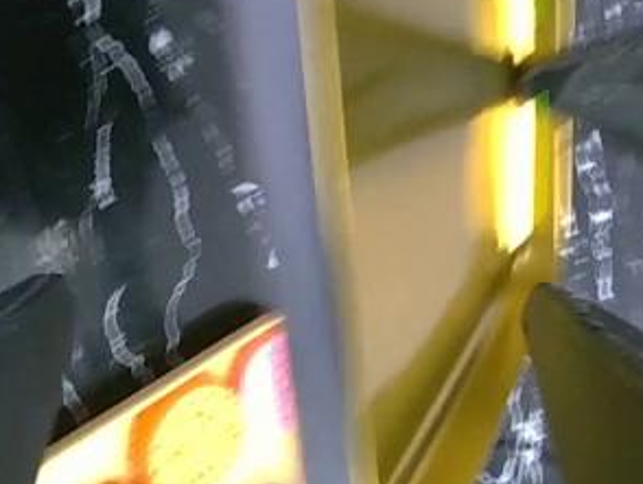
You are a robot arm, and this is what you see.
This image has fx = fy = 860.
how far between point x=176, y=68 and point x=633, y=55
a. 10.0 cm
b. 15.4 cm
b
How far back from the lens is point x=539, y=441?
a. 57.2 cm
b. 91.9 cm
a
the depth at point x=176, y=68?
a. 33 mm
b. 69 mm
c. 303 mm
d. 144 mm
c
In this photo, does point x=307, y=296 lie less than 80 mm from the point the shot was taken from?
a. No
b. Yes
a
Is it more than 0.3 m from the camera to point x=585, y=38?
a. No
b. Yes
b
